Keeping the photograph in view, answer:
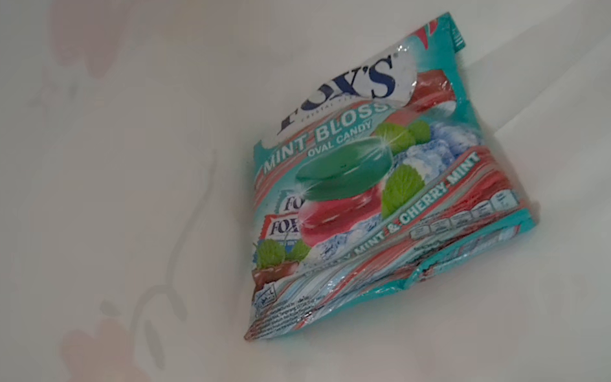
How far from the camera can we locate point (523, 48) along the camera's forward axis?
0.248 m

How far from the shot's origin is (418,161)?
23.1 cm

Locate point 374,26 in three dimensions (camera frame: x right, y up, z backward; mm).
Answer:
(43, 94, -313)

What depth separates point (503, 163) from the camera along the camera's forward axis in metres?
0.227

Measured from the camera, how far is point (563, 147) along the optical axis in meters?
0.214

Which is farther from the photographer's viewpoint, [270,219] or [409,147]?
[270,219]

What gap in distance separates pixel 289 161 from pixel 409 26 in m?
0.106

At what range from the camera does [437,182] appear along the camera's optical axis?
0.220 metres

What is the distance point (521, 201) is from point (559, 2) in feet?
0.332

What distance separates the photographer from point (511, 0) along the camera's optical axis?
0.864 ft

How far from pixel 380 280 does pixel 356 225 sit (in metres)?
0.031

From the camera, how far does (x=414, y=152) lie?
9.22 inches

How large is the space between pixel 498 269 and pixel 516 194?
0.033 metres

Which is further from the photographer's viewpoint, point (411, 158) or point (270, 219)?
point (270, 219)

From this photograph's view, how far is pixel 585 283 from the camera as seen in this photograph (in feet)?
0.608

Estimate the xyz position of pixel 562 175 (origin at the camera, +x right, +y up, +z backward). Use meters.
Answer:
(0.116, 0.004, -0.209)

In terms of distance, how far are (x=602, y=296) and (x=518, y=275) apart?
1.28 inches

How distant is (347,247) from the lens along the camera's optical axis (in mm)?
228

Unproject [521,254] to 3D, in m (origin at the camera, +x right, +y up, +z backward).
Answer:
(0.099, -0.029, -0.203)

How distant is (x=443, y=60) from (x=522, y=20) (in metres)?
0.040
